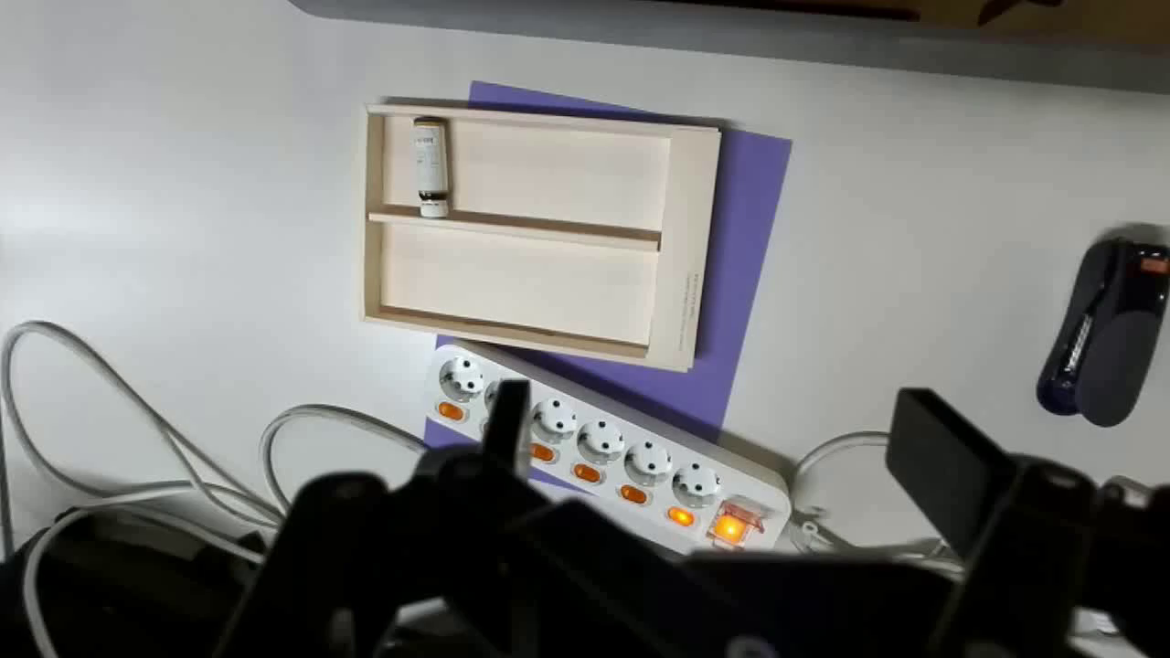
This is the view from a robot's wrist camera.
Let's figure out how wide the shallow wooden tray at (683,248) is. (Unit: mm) Roughly 188 mm
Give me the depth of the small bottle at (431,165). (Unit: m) Roughly 0.537 m
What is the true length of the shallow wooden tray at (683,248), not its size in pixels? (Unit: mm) Roughly 287 mm
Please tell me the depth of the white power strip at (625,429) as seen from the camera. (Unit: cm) Roughly 53.5 cm
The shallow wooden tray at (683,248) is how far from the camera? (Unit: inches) Roughly 20.6 in
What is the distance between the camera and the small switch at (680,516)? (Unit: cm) Roughly 54.5 cm
